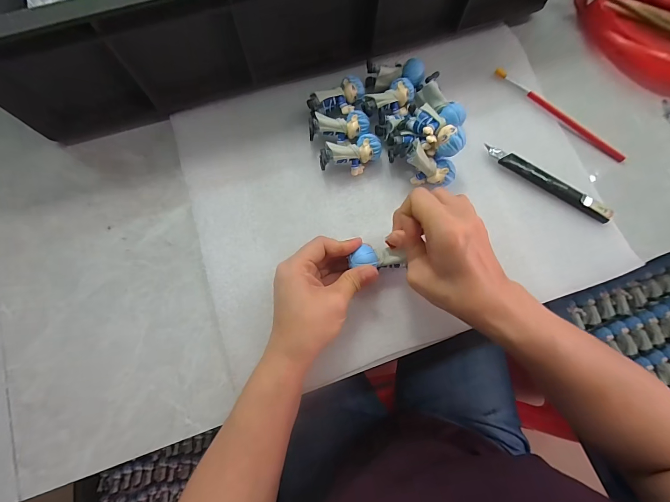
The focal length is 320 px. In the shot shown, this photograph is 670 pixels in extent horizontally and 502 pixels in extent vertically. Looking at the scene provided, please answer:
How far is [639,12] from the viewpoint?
38.3 cm

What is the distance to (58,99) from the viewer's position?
12.04 inches

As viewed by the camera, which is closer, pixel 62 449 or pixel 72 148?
pixel 62 449

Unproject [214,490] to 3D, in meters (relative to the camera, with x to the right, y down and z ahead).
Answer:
(-0.086, 0.170, 0.226)

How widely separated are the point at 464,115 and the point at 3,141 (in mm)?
484

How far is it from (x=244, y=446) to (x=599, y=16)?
1.913 feet

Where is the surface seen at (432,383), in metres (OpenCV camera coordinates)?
(0.150, 0.203, 0.488)

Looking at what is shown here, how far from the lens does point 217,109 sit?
351 millimetres

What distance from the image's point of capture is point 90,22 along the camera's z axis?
23.9 cm

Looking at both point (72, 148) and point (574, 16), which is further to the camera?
point (574, 16)

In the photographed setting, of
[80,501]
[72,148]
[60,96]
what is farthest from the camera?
[80,501]

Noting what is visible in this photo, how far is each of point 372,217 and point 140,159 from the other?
0.253m

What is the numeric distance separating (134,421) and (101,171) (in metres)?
0.249

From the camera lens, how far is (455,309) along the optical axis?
23.5 centimetres

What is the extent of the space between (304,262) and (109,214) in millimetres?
223

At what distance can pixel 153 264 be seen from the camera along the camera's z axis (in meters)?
0.310

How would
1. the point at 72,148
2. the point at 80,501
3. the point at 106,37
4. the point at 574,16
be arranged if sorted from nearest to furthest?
the point at 106,37 → the point at 72,148 → the point at 574,16 → the point at 80,501

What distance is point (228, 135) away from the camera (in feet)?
1.126

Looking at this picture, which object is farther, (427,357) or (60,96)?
(427,357)

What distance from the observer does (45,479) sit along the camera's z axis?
0.267 m

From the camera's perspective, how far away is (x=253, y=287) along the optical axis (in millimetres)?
301

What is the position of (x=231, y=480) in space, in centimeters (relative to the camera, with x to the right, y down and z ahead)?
(-7.4, 16.4, 22.7)

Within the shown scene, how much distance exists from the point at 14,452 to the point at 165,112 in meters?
0.340
